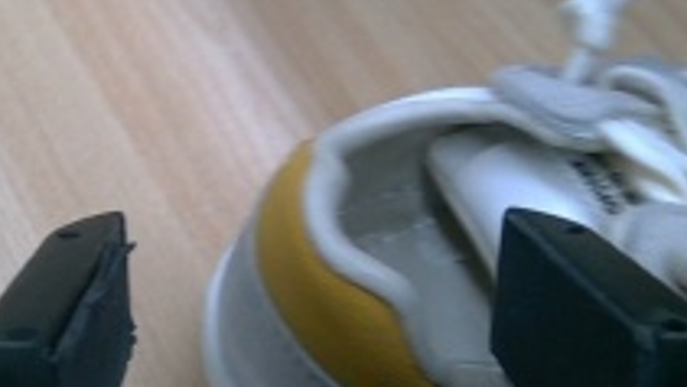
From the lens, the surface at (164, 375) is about 0.153 m away.
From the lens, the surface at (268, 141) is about 0.185 m away.
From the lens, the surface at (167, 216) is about 0.170 m away.
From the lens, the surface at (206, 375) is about 0.153 m away.
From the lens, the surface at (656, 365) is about 0.071 m away.
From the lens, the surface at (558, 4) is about 0.227 m away.
